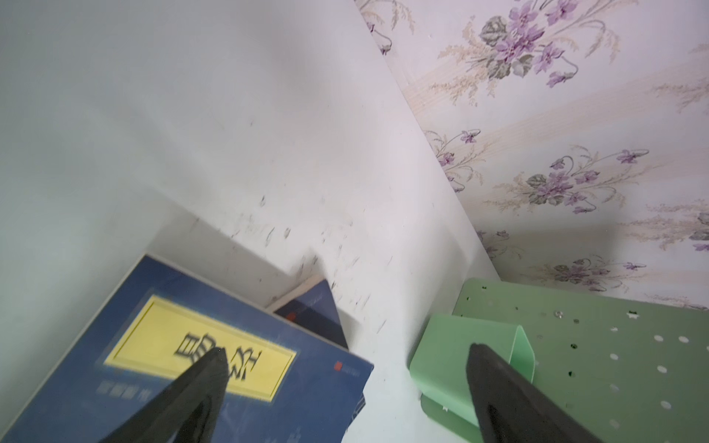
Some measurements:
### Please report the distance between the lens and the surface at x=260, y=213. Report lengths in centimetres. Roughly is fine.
18 centimetres

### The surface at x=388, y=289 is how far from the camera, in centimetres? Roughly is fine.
28 centimetres

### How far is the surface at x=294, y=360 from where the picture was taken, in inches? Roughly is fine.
7 inches

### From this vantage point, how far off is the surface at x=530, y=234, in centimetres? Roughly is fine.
45 centimetres

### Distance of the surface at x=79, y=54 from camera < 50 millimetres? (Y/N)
N

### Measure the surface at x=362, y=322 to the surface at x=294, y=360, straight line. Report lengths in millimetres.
92 millimetres

